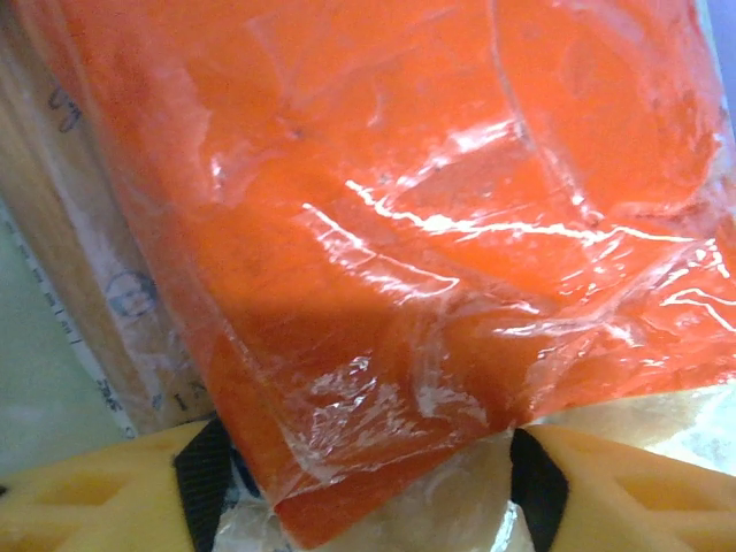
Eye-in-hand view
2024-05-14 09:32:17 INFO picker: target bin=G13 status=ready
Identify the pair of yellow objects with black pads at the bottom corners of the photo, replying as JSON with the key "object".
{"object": "gripper fingers"}
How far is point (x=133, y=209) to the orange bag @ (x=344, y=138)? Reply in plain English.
Close to 40 mm.
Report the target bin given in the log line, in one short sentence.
The target bin is G13.
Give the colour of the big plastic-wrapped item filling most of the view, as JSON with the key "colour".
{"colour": "orange"}
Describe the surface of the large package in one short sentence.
It is shiny, wrinkled plastic with bright reflections along the creases.
